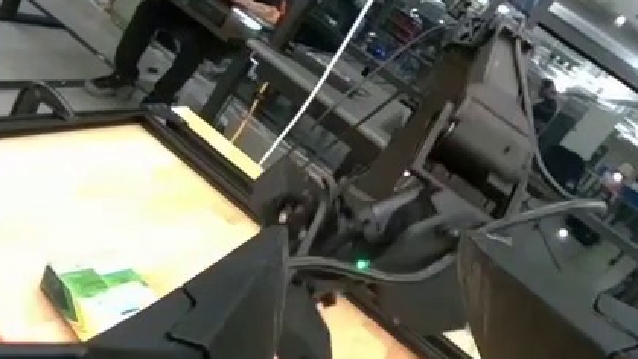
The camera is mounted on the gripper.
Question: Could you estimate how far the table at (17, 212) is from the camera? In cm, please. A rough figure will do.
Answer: 52

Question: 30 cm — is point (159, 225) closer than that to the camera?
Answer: Nope.

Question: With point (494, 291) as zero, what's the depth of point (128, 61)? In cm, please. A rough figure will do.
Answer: 262

